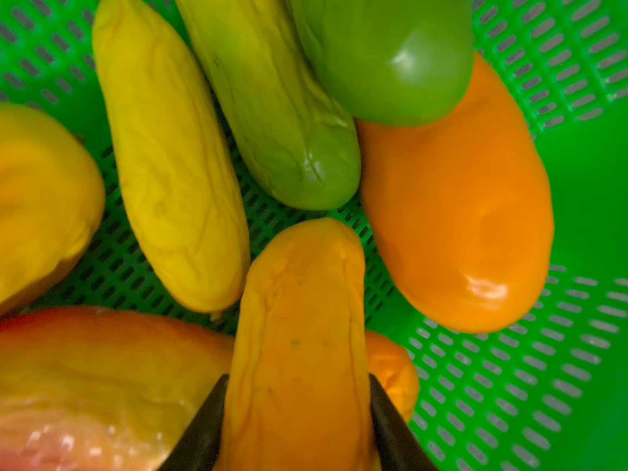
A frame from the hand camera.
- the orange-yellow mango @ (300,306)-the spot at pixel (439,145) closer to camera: The orange-yellow mango @ (300,306).
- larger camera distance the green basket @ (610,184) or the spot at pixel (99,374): The green basket @ (610,184).
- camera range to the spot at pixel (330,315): 7.9 cm.
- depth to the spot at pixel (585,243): 14.3 cm.
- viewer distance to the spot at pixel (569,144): 14.7 cm.
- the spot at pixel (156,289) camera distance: 12.7 cm.
